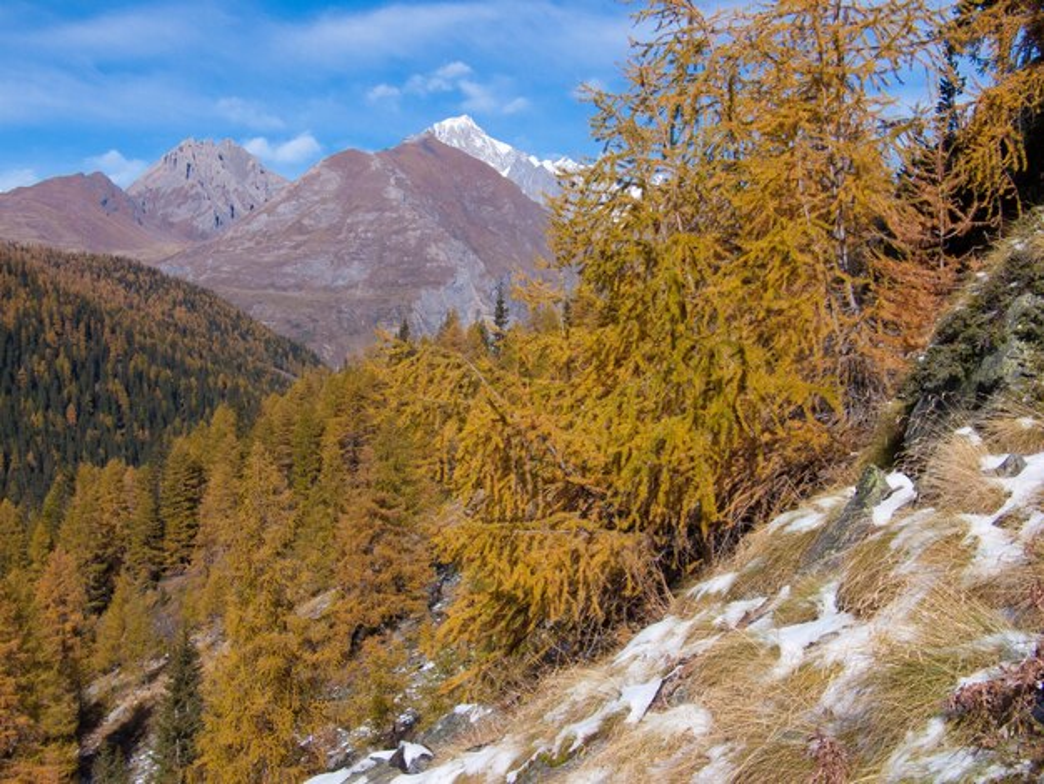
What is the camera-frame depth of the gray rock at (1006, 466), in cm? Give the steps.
Opposite edges: (994, 476), (1021, 454)
Physical size across the line of sight ≈ 19.2 cm
Size in pixels = √((1021 − 994)² + (476 − 454)²) = 35 px
Focal length ≈ 720 px
Distance = focal length × physical size ÷ size in pixels = 720 × 19.2 ÷ 35 = 395.0 cm
